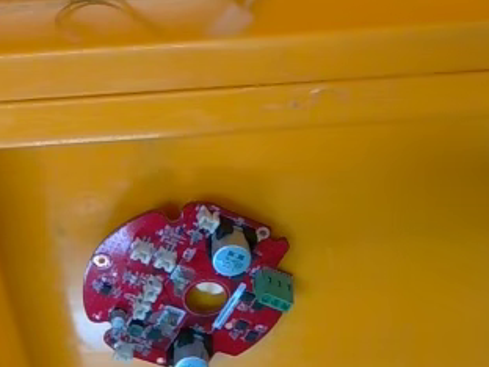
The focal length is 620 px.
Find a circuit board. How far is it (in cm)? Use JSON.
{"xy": [188, 289], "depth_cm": 27.1}
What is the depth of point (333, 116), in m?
0.19
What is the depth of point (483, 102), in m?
0.19
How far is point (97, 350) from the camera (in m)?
0.30
